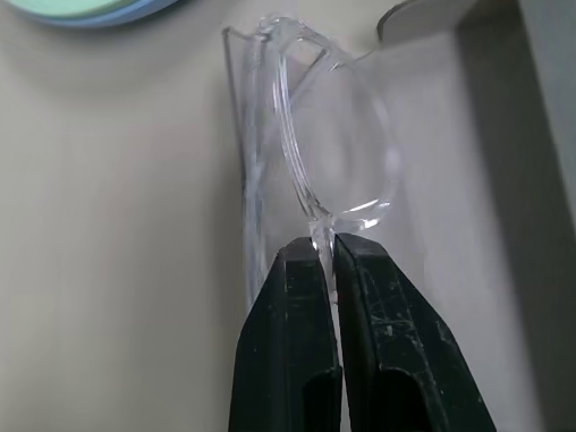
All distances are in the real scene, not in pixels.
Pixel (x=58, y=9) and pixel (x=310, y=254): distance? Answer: roughly 0.195 meters
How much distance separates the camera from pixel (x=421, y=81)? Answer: roughly 0.157 meters
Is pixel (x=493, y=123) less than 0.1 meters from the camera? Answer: no
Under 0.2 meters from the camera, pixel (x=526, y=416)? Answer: yes
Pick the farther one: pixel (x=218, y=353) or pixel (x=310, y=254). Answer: pixel (x=218, y=353)
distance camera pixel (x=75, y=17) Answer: roughly 0.201 meters
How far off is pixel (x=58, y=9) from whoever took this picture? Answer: roughly 0.205 meters
